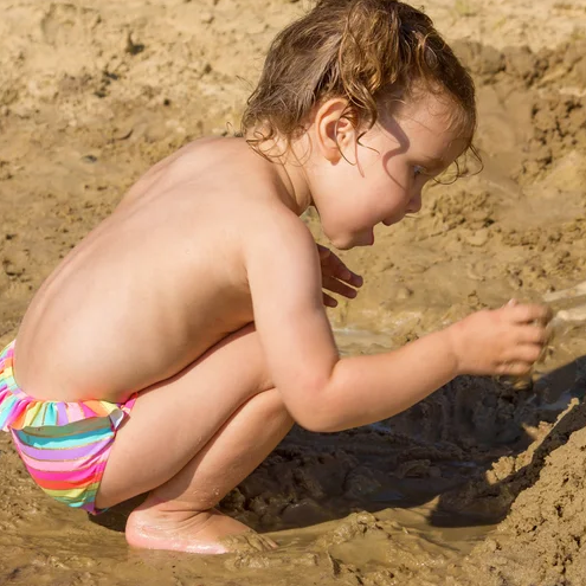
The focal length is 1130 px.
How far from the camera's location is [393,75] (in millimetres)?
2420

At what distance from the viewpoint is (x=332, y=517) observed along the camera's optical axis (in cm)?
279

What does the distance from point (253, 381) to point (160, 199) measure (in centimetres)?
47

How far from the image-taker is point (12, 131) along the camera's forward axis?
5124 mm

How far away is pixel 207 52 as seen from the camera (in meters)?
5.56

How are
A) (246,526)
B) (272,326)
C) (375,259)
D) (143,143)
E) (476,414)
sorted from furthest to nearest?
1. (143,143)
2. (375,259)
3. (476,414)
4. (246,526)
5. (272,326)

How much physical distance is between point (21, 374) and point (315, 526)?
79 centimetres

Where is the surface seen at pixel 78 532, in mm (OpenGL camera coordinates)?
(-510, -569, -2705)

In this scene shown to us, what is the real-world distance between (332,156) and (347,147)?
4 centimetres

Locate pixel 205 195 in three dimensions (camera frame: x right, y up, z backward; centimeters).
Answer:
(-19, 21, -247)

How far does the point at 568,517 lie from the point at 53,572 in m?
1.14

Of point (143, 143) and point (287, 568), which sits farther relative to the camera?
point (143, 143)

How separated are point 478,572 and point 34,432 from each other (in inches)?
40.2

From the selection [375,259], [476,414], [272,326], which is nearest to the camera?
[272,326]

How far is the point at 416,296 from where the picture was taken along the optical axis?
398 centimetres

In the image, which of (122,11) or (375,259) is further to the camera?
(122,11)

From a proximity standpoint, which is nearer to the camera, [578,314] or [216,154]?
[216,154]

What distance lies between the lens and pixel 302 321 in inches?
89.3

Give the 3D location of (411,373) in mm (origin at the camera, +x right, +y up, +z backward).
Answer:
(245, -166, -2334)

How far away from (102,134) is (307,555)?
3.07 m

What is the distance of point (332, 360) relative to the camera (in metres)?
2.29

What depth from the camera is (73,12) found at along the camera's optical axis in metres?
5.71

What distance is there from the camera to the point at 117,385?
250cm
